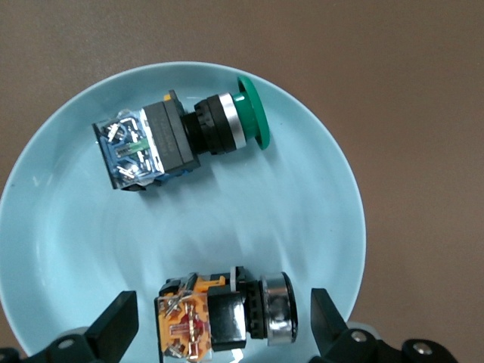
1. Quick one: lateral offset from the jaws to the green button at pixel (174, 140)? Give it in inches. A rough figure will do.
1 in left.
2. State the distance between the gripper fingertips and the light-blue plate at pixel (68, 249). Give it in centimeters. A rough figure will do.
About 9 cm.
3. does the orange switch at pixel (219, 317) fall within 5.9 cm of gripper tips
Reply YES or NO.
YES.
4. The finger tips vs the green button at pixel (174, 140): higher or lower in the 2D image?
Lower.
